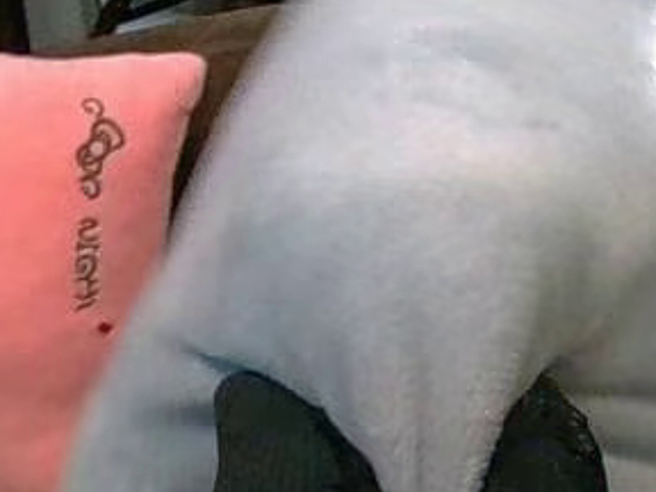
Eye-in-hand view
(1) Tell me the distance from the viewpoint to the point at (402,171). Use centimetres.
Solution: That's 7.8 cm.
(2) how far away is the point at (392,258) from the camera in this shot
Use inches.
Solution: I'd estimate 2.8 in.
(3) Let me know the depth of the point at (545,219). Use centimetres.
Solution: The camera is 7.7 cm from the point at (545,219).
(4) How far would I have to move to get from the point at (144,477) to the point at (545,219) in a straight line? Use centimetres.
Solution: Somewhere around 6.3 cm.
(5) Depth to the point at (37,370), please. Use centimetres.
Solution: Its depth is about 55.2 cm.
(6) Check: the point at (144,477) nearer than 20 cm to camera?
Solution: Yes
